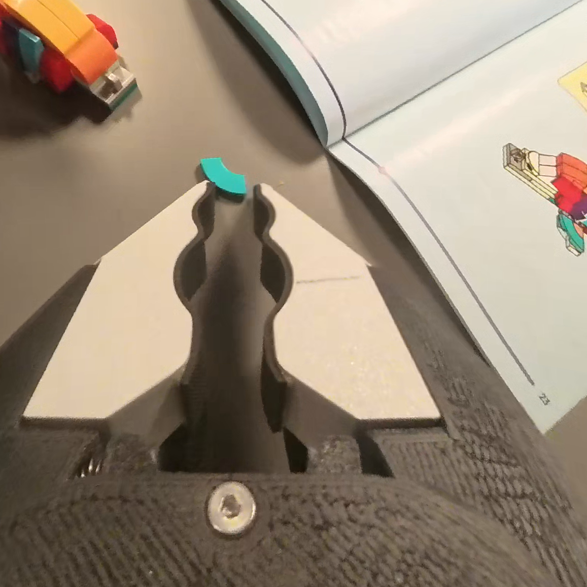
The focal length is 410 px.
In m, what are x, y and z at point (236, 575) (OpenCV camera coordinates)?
(-0.007, 0.030, 0.050)

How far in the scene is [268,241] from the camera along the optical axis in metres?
0.104

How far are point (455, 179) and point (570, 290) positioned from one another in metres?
0.058

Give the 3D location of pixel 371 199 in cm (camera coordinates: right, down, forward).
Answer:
(3.0, -3.9, 16.2)

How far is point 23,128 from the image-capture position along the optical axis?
0.444ft

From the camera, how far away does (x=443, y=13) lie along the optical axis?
162 mm

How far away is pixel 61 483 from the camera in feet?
0.188

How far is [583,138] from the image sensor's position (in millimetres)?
173

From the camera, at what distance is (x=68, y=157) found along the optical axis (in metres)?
0.138

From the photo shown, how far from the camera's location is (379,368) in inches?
3.07

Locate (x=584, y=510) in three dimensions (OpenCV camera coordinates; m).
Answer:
(0.093, 0.067, 0.163)

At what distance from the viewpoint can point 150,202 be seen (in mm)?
143

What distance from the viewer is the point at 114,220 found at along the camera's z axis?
14.0 cm

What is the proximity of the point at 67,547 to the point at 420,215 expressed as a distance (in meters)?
0.141

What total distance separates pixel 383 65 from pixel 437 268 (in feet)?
0.268
